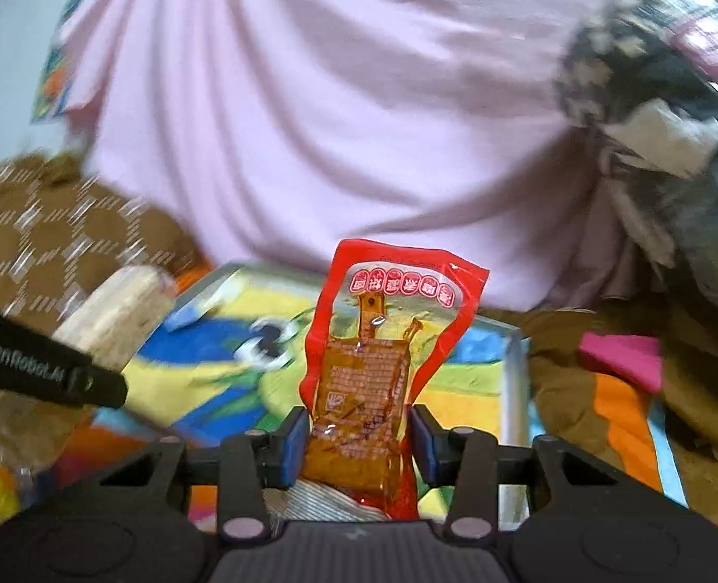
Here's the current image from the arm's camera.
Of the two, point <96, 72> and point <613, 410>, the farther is point <96, 72>.
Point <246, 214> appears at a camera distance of 19.5 inches.
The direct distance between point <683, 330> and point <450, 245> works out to 12.6 inches.
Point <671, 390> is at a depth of 10.0 inches.
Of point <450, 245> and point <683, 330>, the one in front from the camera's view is point <683, 330>.
